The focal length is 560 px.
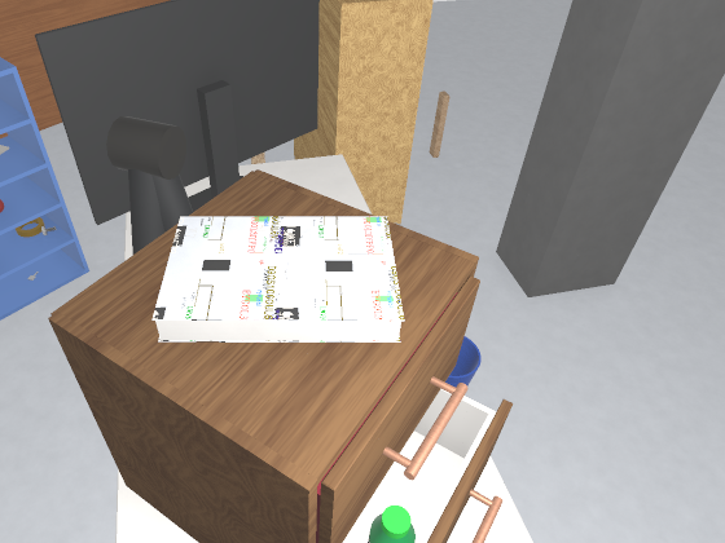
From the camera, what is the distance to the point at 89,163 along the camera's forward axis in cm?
88.9

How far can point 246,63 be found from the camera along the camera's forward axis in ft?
3.359

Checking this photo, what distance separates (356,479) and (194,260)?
0.813 ft

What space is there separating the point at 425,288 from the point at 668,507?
1624mm

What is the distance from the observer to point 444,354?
1.948 feet

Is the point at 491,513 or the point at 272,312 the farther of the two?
the point at 491,513

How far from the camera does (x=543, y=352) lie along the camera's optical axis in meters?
2.185

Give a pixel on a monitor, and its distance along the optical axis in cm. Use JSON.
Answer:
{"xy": [190, 79], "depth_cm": 95.3}

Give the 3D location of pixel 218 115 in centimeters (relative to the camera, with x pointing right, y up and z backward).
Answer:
(-25.9, 28.0, -100.1)

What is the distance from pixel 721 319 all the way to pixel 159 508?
7.824 feet

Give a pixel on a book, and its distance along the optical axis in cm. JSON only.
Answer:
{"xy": [280, 281], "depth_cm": 51.5}

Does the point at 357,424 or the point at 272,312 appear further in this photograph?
the point at 272,312

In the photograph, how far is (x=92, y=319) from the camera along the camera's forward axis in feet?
1.645

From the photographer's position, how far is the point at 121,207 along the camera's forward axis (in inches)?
38.38

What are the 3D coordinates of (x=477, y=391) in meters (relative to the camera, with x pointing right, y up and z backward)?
(0.401, -0.423, -2.027)

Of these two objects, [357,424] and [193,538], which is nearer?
[357,424]

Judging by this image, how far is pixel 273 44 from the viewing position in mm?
1048

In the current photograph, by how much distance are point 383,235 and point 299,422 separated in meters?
0.216

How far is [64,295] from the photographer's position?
2.220 m
